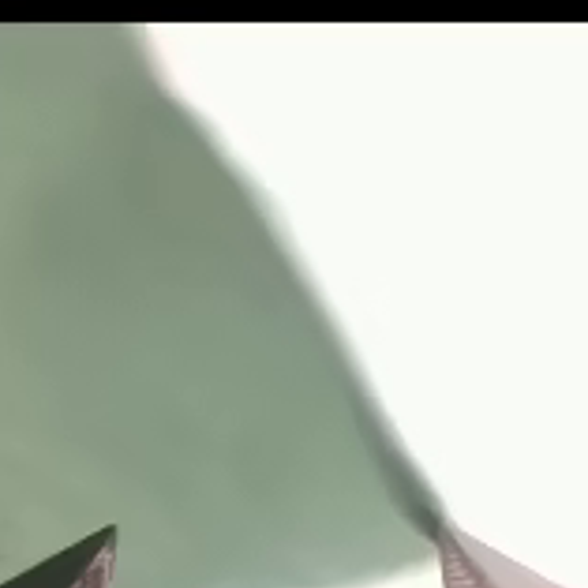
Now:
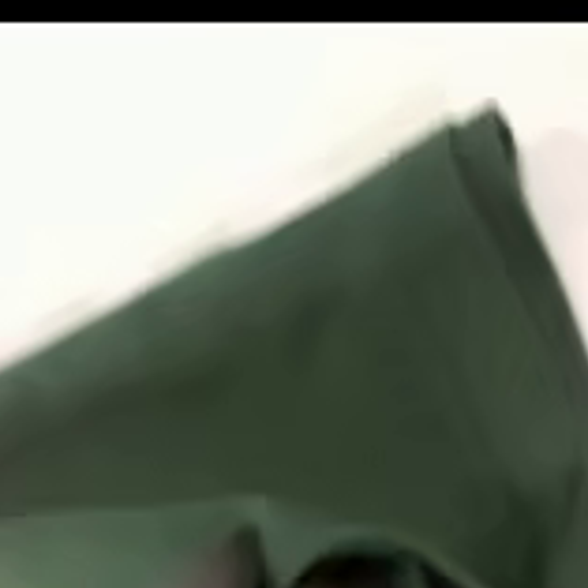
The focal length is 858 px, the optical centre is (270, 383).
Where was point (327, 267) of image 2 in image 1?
out of view
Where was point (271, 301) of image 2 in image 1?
out of view
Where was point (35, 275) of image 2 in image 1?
out of view
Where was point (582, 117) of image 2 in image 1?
out of view
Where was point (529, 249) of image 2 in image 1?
out of view
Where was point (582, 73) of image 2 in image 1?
out of view
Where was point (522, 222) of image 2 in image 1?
out of view
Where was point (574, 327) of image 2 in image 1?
out of view
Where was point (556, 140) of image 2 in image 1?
out of view
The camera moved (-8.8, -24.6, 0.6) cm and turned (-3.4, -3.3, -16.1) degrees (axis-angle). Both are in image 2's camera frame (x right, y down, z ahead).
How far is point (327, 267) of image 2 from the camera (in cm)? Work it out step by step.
In image 1: out of view, so can't triangulate
Depth ≈ 22.4 cm
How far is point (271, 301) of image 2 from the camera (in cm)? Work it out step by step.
In image 1: out of view, so can't triangulate
Depth ≈ 23.3 cm
